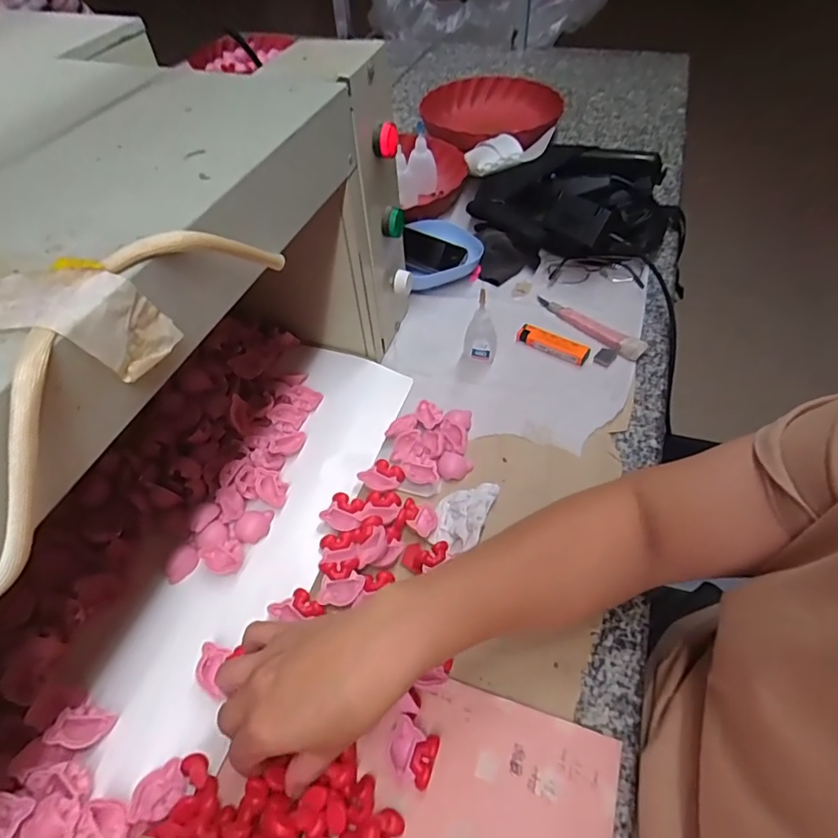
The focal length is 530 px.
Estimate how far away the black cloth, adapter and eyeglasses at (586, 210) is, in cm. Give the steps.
Edge pixels: (469, 214), (676, 207)
Real span ~ 27.7 cm
Span in pixels = sqrt((676 - 469)**2 + (214 - 207)**2) = 207 px
Distance from the camera = focal length * real span / span in pixels = 530 * 27.7 / 207 = 70.9 cm
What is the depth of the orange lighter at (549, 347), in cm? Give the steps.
Edge pixels: (519, 330), (588, 357)
Real span ~ 8.4 cm
Span in pixels = sqrt((588 - 519)**2 + (357 - 330)**2) = 74 px
Distance from the camera = focal length * real span / span in pixels = 530 * 8.4 / 74 = 60.2 cm
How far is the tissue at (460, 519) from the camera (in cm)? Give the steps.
Edge pixels: (483, 483), (452, 556)
Real span ~ 6.9 cm
Span in pixels = sqrt((483 - 452)**2 + (556 - 483)**2) = 79 px
Distance from the camera = focal length * real span / span in pixels = 530 * 6.9 / 79 = 46.3 cm
